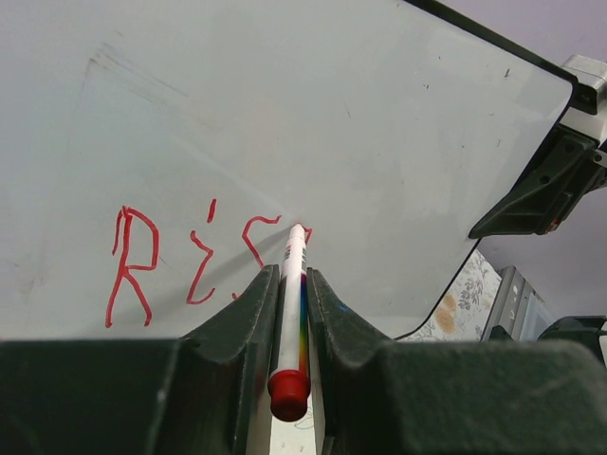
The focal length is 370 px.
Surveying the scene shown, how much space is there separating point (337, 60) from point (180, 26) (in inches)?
2.75

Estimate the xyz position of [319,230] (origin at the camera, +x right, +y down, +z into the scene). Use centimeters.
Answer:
(1.4, 0.0, 22.4)

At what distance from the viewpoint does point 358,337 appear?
0.255 feet

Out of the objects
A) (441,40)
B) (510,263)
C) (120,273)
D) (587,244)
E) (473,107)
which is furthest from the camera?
(510,263)

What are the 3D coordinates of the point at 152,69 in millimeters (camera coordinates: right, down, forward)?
(-49, -55, 126)

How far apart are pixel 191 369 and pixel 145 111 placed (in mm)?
119

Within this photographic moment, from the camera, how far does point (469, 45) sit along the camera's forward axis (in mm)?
202

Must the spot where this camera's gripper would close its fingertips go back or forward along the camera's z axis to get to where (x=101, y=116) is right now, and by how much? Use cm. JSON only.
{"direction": "back", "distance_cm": 2.4}

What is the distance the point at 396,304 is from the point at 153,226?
0.259m

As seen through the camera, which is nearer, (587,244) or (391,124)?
(391,124)

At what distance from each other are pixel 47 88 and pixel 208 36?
0.178ft

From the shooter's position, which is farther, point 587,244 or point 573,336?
point 587,244

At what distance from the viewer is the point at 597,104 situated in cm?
31.7

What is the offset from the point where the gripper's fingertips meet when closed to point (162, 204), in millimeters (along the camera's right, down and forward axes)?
(-55, -29, 7)

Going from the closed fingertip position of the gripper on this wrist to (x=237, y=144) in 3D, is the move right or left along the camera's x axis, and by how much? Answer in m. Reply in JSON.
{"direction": "left", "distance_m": 0.024}

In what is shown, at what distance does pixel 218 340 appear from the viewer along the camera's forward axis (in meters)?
0.076

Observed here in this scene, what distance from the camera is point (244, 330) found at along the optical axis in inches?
3.26

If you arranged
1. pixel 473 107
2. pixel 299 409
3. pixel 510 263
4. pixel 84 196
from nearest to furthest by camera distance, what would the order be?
pixel 299 409
pixel 84 196
pixel 473 107
pixel 510 263

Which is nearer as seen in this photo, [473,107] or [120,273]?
[120,273]

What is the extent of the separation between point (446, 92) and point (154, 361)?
0.227 metres

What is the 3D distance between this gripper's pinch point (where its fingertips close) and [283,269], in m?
0.005

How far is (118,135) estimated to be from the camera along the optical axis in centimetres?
13.1

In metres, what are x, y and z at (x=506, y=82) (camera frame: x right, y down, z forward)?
(0.139, -0.098, 0.242)

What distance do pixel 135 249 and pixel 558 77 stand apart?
31.6 cm

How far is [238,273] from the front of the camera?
20.6 centimetres

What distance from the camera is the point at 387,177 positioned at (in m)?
0.231

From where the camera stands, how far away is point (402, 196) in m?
0.252
